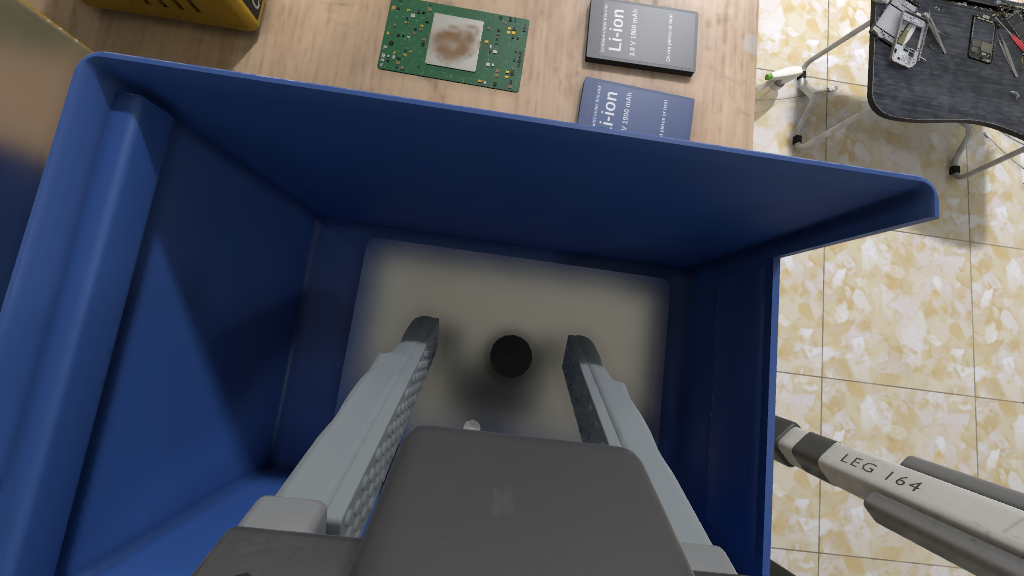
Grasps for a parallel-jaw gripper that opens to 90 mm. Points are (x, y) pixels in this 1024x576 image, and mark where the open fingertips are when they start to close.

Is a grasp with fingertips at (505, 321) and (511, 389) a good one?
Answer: Yes

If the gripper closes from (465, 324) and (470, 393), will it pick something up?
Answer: No

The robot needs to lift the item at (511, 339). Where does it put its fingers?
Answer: [[488, 390], [529, 321]]

